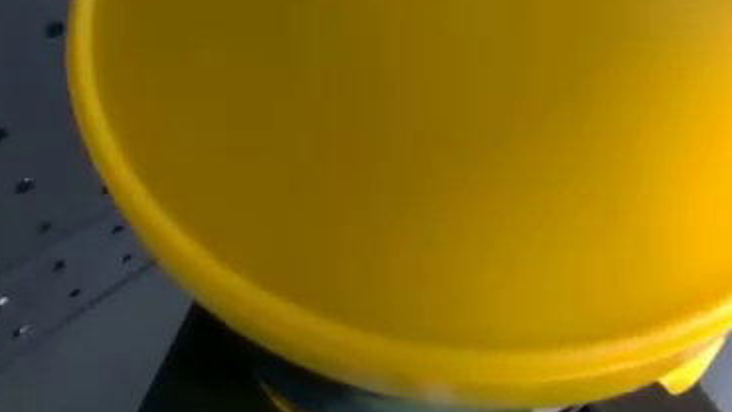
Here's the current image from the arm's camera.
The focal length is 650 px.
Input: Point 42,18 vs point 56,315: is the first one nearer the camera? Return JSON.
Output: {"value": true}
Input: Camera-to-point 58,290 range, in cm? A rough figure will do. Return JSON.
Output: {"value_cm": 25}
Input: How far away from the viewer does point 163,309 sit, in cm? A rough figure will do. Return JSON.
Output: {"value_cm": 27}
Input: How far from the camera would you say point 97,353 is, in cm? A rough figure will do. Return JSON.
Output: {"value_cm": 26}
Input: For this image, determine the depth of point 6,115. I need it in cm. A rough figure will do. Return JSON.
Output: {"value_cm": 19}
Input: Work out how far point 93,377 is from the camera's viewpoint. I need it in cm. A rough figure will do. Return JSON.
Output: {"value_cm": 25}
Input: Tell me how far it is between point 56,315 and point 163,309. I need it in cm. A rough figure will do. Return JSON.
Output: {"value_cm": 4}
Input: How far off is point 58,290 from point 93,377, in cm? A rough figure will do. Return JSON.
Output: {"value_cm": 4}
